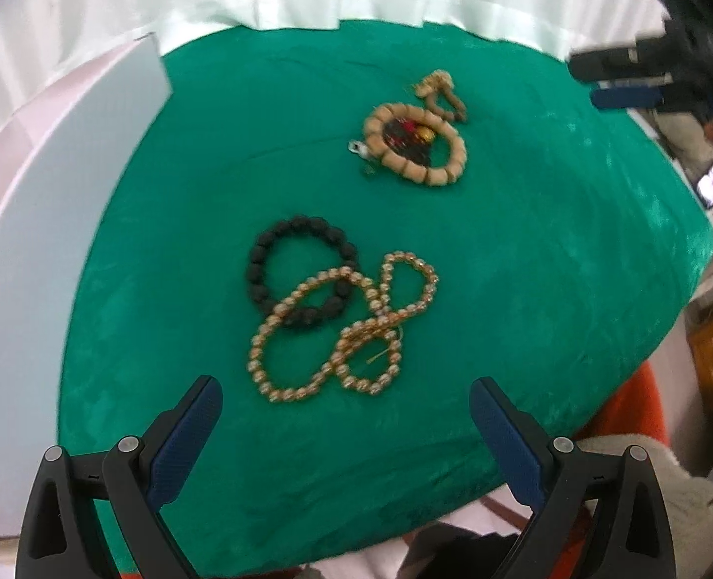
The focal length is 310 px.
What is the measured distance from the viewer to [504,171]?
0.234 m

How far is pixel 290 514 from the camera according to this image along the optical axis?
0.118m

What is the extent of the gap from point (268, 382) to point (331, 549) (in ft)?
0.316

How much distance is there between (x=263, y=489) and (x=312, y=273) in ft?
0.416

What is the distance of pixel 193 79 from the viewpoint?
0.300m

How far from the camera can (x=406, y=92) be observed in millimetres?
287

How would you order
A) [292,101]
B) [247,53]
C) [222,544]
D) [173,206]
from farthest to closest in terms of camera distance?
[247,53], [292,101], [173,206], [222,544]

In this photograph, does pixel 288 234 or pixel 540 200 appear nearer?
pixel 288 234

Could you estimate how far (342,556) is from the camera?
0.111 meters

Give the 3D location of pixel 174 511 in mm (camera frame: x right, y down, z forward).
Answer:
(-95, 119, 110)

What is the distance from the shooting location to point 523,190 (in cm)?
22.4

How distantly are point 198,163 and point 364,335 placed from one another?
0.202 meters

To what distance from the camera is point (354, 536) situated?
0.377ft

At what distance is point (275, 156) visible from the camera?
228mm

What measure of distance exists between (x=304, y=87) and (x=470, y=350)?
0.309 meters

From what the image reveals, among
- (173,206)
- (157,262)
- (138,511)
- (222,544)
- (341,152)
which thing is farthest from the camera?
(341,152)

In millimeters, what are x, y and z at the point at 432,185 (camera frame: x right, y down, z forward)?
(59, -80, 223)

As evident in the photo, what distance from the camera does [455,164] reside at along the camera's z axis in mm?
221

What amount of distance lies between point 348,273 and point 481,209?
0.381 feet

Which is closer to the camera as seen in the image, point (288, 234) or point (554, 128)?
point (288, 234)

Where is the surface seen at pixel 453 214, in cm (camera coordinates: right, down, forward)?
(7.0, -5.4, 21.0)

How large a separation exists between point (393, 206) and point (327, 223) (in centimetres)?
5.2
